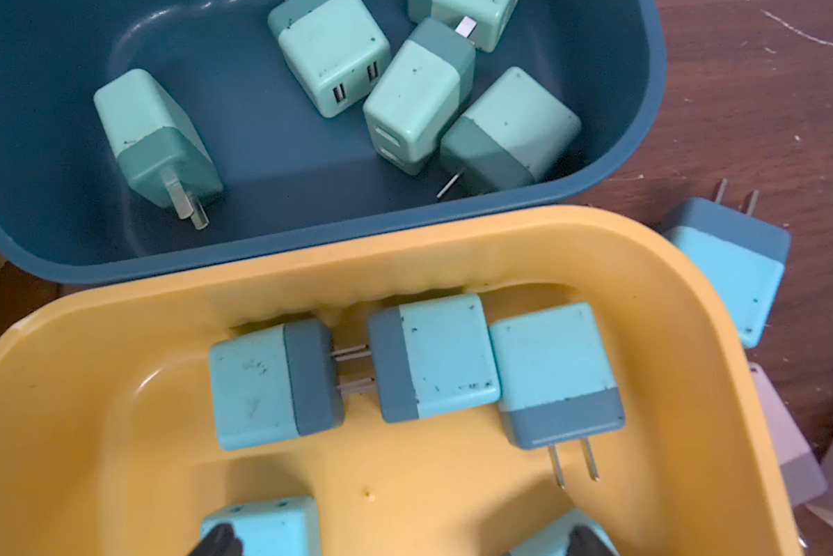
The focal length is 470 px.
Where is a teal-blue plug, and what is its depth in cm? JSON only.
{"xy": [735, 247], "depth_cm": 18.1}
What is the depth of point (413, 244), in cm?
15.0
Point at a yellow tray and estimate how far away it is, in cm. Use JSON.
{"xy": [85, 468], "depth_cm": 19.0}
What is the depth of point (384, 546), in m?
0.19
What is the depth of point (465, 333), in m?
0.18
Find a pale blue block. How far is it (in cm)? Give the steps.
Position in the image: (248, 361)
Opposite edges: (213, 394), (290, 383)
Apparent span = sqrt((290 - 213)^2 + (394 - 383)^2) = 78 px
True span ≈ 3.1 cm
Depth = focal length * true span / apparent span = 470 * 3.1 / 78 = 18.7 cm
